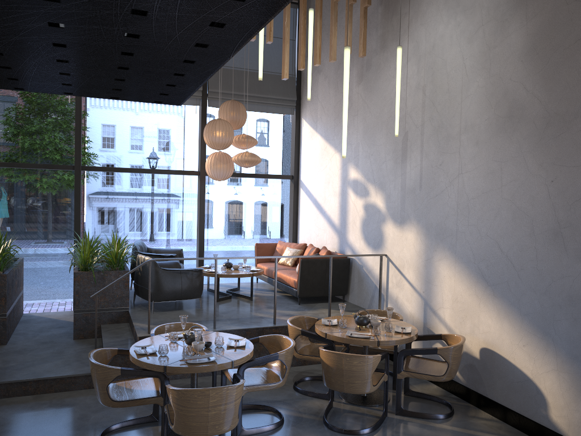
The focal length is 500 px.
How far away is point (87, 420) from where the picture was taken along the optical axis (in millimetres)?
4678

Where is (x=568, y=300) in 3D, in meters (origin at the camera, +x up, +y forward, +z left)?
(-0.70, 4.26, -2.36)

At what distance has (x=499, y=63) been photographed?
5.01 metres

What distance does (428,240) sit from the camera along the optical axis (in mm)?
6014

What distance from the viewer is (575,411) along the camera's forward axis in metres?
4.20

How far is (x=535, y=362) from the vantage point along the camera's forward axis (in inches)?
180

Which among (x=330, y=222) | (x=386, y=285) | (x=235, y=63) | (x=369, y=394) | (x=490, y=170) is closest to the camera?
(x=490, y=170)

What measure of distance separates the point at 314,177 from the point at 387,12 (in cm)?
315

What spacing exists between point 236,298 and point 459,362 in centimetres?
382

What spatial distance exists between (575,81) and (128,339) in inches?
214

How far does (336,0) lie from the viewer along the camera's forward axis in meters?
6.79

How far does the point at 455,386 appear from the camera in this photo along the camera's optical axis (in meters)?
5.52

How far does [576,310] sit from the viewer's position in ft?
13.8

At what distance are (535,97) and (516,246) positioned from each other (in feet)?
4.54

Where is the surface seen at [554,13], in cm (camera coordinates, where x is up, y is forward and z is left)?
(179, 443, -232)

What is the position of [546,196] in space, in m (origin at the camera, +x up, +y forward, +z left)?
(0.19, 4.48, -2.28)

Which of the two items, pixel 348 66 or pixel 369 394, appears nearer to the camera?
pixel 348 66

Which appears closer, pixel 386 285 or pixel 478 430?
pixel 478 430

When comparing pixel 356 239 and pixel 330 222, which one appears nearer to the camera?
pixel 356 239

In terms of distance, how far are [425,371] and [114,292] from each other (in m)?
4.17

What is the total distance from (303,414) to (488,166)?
3105mm

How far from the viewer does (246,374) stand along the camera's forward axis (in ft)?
15.7

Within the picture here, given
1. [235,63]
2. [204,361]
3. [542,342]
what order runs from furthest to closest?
1. [235,63]
2. [542,342]
3. [204,361]
